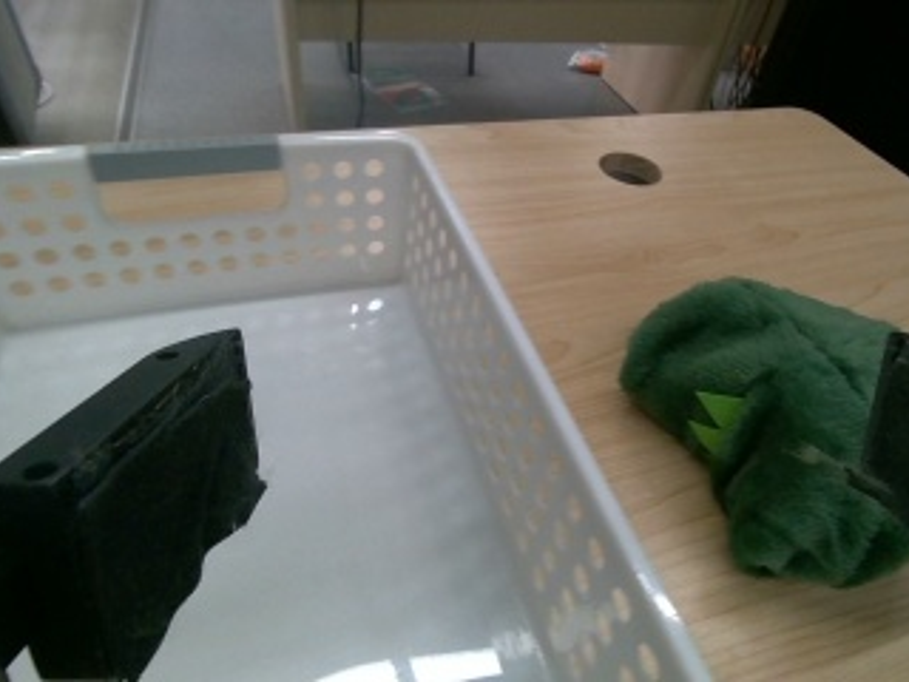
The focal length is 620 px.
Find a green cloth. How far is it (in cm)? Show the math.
Location: (757, 362)
Endpoints: (748, 282), (783, 576)
Apparent span = sqrt((783 - 748)**2 + (576 - 282)**2) = 296 px
Physical span ~ 12.0 cm
Distance = focal length * physical span / apparent span = 620 * 12.0 / 296 = 25.1 cm
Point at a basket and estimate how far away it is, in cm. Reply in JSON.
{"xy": [433, 561], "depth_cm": 23.6}
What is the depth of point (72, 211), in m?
0.267
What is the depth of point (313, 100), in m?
1.829
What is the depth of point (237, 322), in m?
0.310
